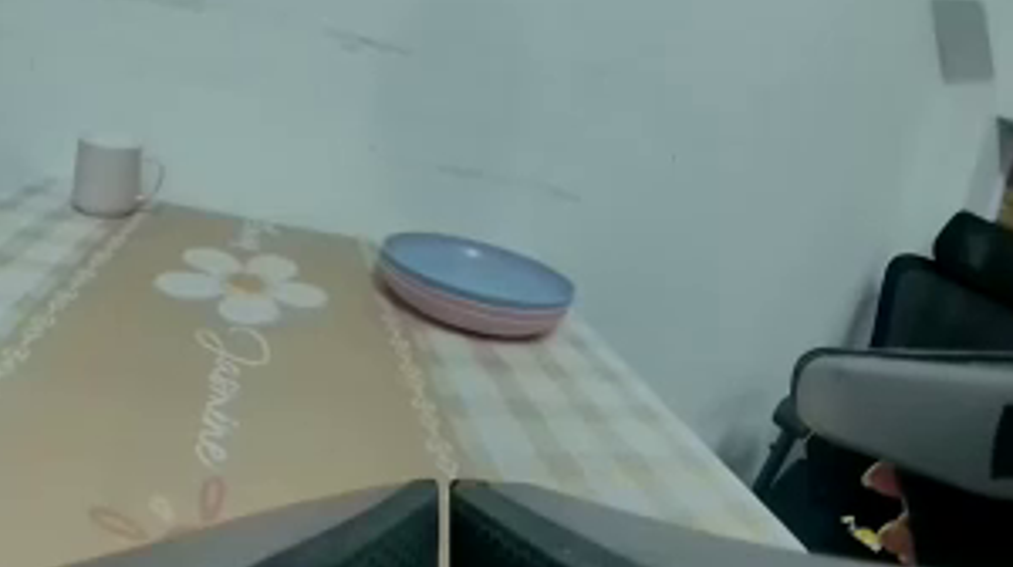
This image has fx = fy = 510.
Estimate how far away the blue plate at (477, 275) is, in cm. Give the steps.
True size ≈ 25.6 cm
Opposite edges: (382, 248), (572, 295)
Size in pixels = √((572 − 382)² + (295 − 248)²) = 196 px
Depth = focal length × true size ÷ size in pixels = 510 × 25.6 ÷ 196 = 66.6 cm
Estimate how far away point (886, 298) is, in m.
1.02
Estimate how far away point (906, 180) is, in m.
1.05
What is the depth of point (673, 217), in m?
0.90
